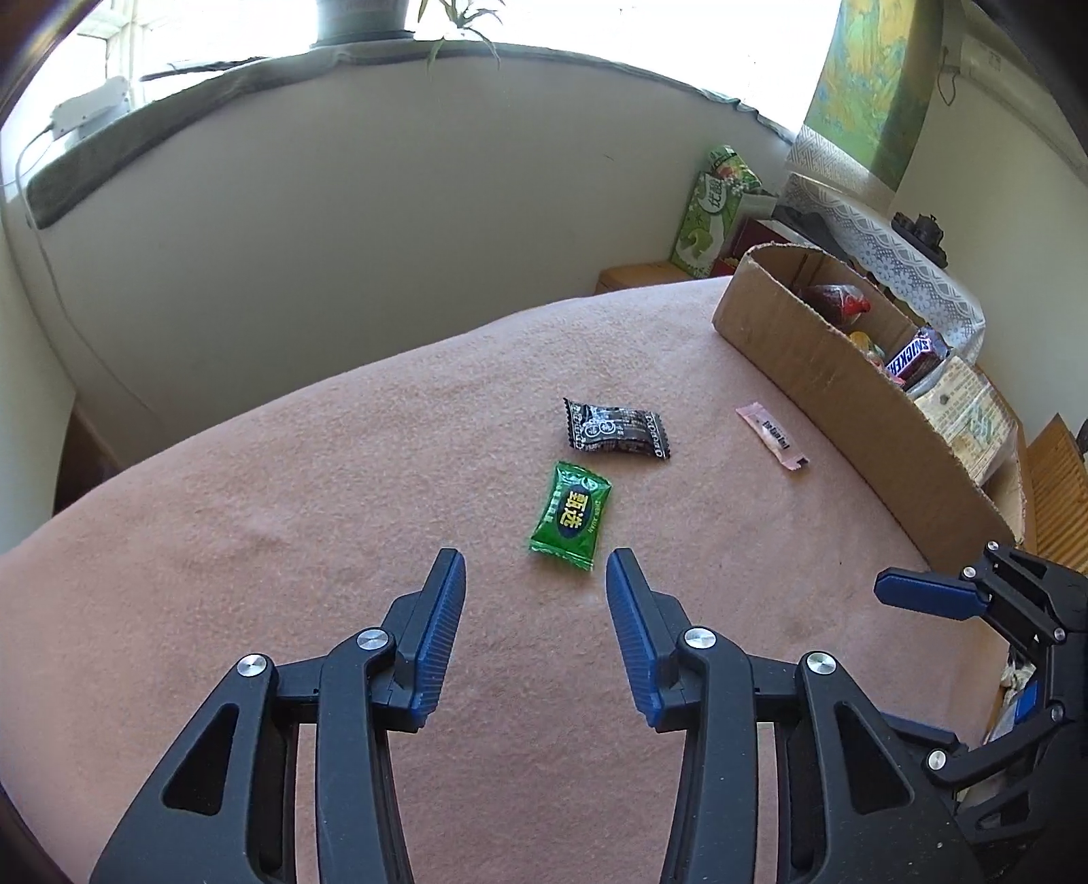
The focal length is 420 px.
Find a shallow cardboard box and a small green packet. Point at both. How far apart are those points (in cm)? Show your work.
Shallow cardboard box: pixel (851, 400), depth ~ 18.9 cm
Small green packet: pixel (568, 526), depth ~ 16.0 cm
Difference across the image ~ 17.8 cm
Depth difference = 18.9 - 16.0 = 2.9 cm
Total distance = sqrt(difference across the image**2 + depth difference**2) = sqrt(17.8**2 + 2.9**2) = 18.0 cm
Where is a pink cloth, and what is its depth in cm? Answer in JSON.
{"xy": [277, 532], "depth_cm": 14.3}
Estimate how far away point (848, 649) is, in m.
0.138
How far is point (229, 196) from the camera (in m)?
0.319
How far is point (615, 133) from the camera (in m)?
0.551
